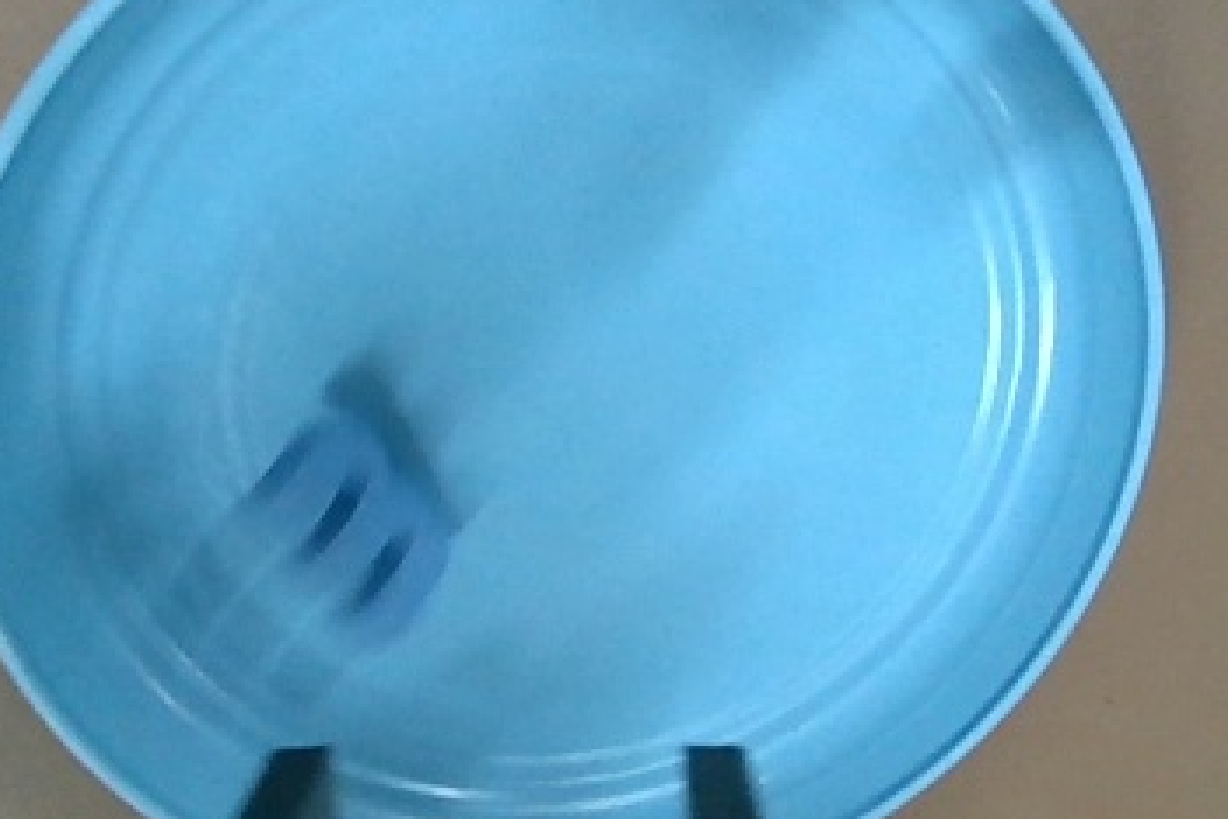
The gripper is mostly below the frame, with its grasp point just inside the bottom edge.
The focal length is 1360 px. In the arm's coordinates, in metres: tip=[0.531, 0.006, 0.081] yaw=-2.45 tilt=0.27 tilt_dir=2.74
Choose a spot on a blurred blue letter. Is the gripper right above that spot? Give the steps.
Blurred blue letter: at (330, 540)
Spot straight below the gripper: (473, 490)
Offset right in the picture ≈ -0.025 m
Offset up in the picture ≈ -0.005 m
Picture right, in the arm's axes = (cos(yaw), sin(yaw)) = (cos(-2.45), sin(-2.45)) = (-0.770, -0.638)
Picture up, in the arm's axes = (-sin(yaw), cos(yaw)) = (0.638, -0.770)
Move = offset right * picture right + offset up * picture up = -0.025 * (-0.770, -0.638) + (-0.005) * (0.638, -0.770) = (0.016, 0.020) m
Target = tip + move = (0.531, 0.006) + (0.016, 0.020) = (0.547, 0.026) m
Length of the move = sqrt(0.016^2 + 0.020^2) = 0.026 m
Lined up (within 0.02 m)? 0.026 >= 0.02, so no
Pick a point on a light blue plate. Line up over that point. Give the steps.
Light blue plate: at (697, 173)
Spot straight below the gripper: (473, 490)
Offset right in the picture ≈ 0.040 m
Offset up in the picture ≈ 0.056 m
Picture right, in the arm's axes = (cos(yaw), sin(yaw)) = (cos(-2.45), sin(-2.45)) = (-0.770, -0.638)
Picture up, in the arm's axes = (-sin(yaw), cos(yaw)) = (0.638, -0.770)
Move = offset right * picture right + offset up * picture up = 0.040 * (-0.770, -0.638) + 0.056 * (0.638, -0.770) = (0.005, -0.069) m
Target = tip + move = (0.531, 0.006) + (0.005, -0.069) = (0.536, -0.063) m
Length of the move = sqrt(0.005^2 + (-0.069)^2) = 0.069 m
Lined up to begin with (within 0.02 m)? 0.069 >= 0.02, so no
